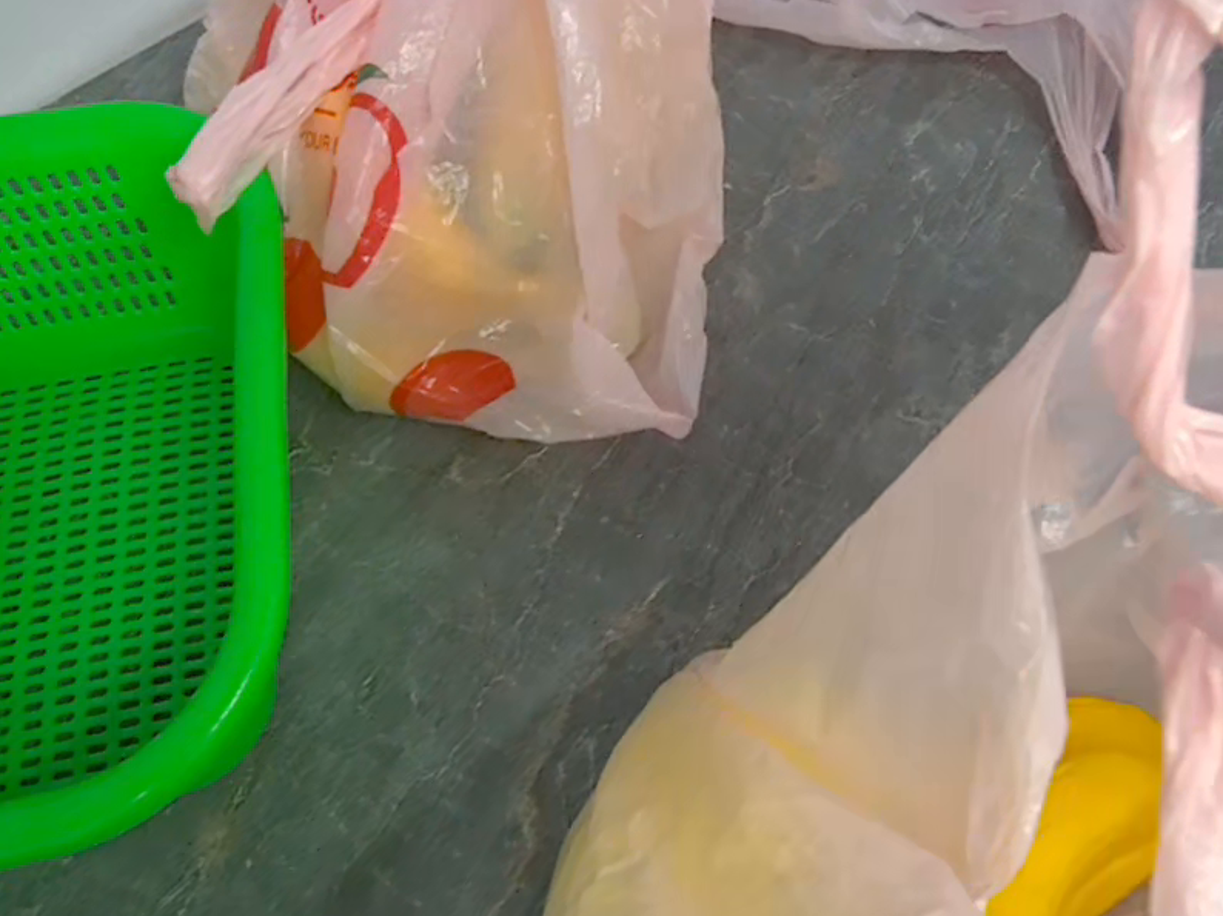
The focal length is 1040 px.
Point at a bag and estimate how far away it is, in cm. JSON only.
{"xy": [448, 63], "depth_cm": 38.1}
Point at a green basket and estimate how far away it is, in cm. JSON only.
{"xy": [59, 564], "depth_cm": 41.6}
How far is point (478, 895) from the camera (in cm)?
37.1
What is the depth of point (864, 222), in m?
0.51
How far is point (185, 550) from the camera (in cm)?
42.1
